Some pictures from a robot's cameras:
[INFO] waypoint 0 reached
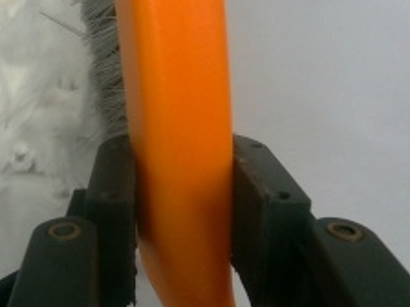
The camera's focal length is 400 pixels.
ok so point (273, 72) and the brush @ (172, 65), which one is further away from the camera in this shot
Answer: Point (273, 72).
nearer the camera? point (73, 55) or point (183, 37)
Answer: Point (183, 37).
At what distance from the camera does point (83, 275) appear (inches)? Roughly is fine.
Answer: 2 inches.
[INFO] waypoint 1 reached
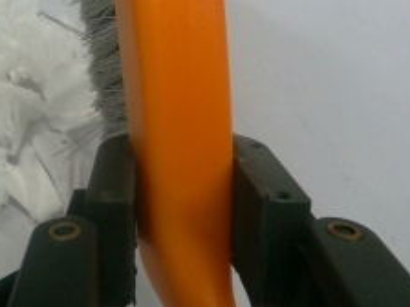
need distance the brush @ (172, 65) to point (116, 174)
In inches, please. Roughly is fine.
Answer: 1 inch.
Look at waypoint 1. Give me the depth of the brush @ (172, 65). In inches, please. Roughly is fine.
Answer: 3 inches.
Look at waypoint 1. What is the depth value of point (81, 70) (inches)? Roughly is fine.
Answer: 9 inches.
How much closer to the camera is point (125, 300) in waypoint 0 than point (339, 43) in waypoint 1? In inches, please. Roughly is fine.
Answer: 7 inches.
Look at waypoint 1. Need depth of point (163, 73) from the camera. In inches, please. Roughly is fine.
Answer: 3 inches.
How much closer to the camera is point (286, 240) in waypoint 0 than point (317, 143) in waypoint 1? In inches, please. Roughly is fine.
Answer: 6 inches.
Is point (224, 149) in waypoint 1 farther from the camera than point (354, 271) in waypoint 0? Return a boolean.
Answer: True
